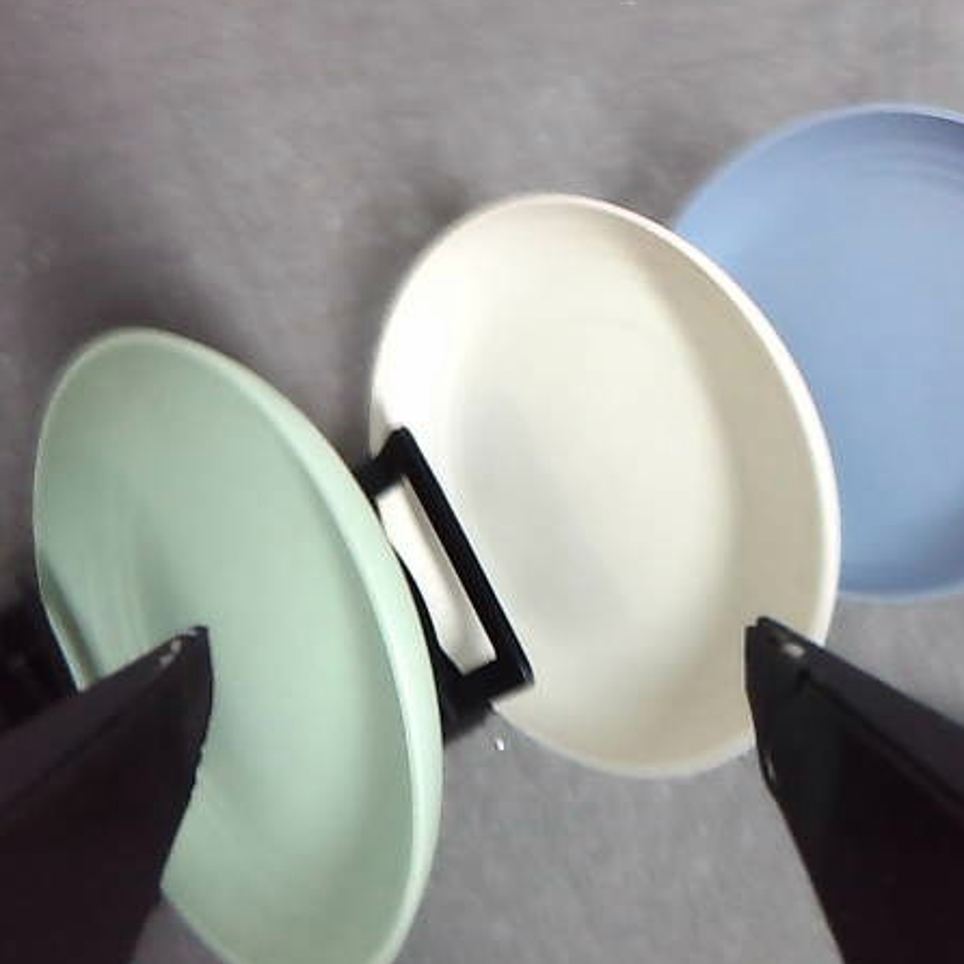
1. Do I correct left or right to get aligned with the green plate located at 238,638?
left
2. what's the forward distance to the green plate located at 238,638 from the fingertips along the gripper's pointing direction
~15.4 cm
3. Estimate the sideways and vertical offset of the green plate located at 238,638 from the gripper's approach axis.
left by 7.6 cm / down by 9.0 cm
